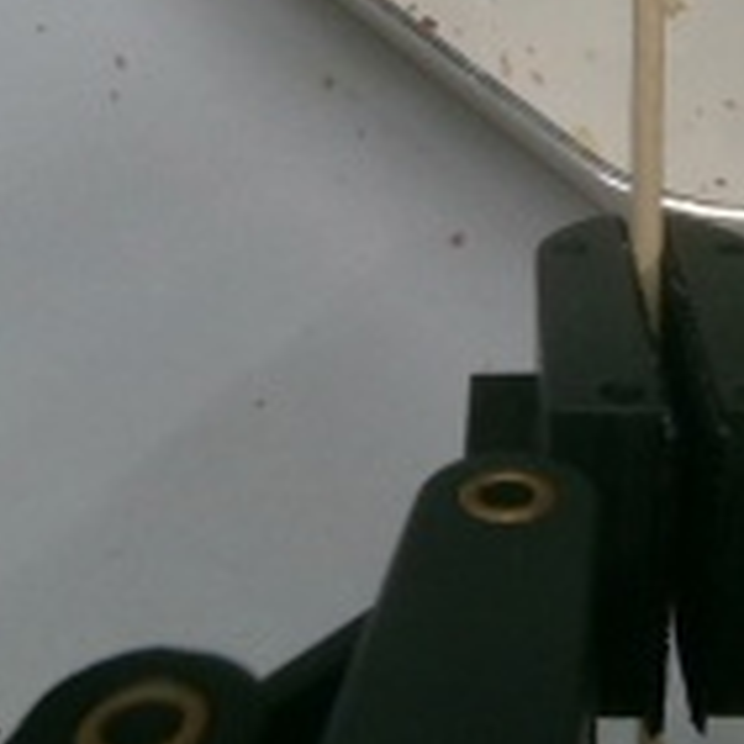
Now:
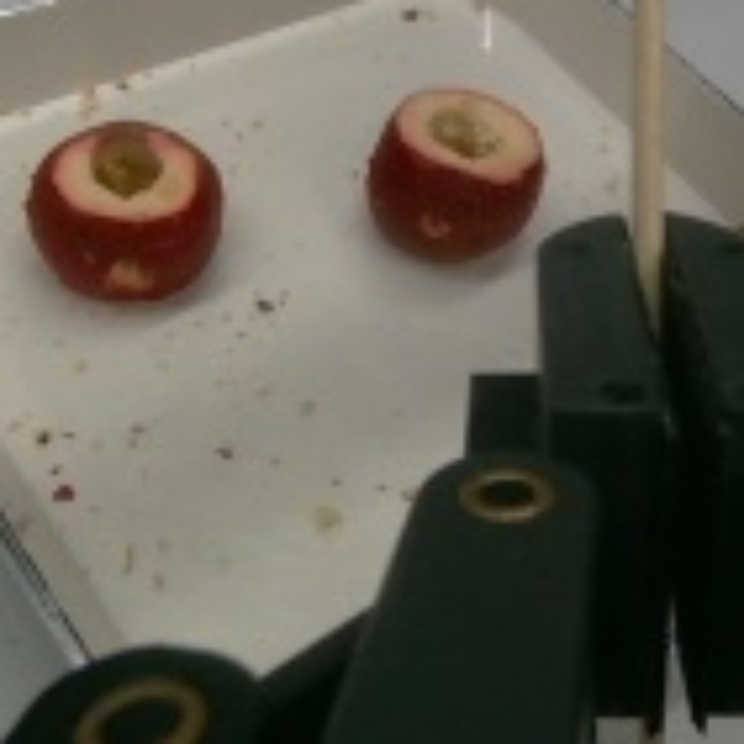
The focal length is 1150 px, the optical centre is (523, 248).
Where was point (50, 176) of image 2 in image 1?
out of view
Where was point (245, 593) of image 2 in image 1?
[618, 75]
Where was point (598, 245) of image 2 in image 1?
on the gripper
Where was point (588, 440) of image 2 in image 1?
on the gripper
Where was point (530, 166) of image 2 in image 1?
out of view
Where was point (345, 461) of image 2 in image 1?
out of view
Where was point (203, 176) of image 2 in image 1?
out of view
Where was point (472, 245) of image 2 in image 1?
out of view
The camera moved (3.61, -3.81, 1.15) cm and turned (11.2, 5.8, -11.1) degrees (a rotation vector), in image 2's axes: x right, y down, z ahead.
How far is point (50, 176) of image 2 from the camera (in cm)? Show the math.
Same point in image 1: out of view, so can't triangulate
Depth by eye ~ 17.3 cm
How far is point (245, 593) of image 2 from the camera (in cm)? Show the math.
Same point in image 1: (618, 75)
Lens distortion: small
With the camera's turn undone = (618, 75) rotated by (-11.2, -5.8, 11.1) degrees = (511, 310)
Parallax in y = 310 - 593 = -283 px
Pixels from centre = 310 - 248 = 62 px
Depth = (focal length * move down - pixels from centre * move ahead) / parallax = (1150 * (-3.81) - 62 * 1.15) / (-283) = (-4381.5 - 71.3) / (-283) = -4452.8 / (-283) = 15.7 cm
